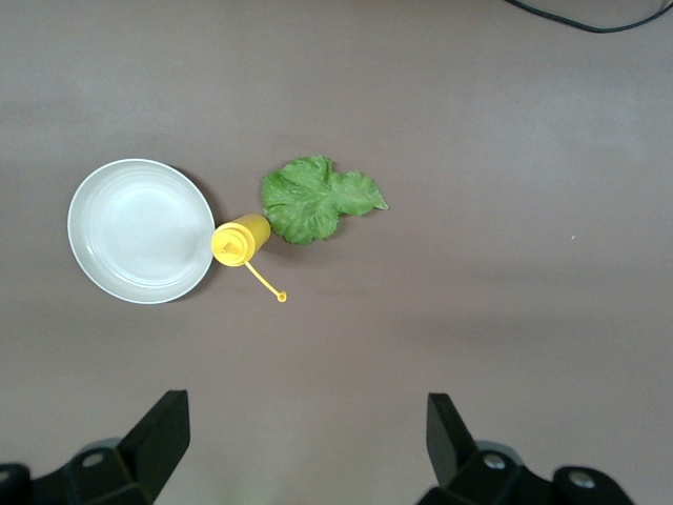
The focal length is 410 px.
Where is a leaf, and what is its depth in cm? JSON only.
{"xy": [305, 197], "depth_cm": 55.6}
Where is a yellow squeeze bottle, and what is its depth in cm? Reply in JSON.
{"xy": [239, 237], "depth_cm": 42.8}
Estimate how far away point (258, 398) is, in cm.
62.6
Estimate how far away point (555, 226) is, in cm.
58.1
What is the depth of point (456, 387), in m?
0.628
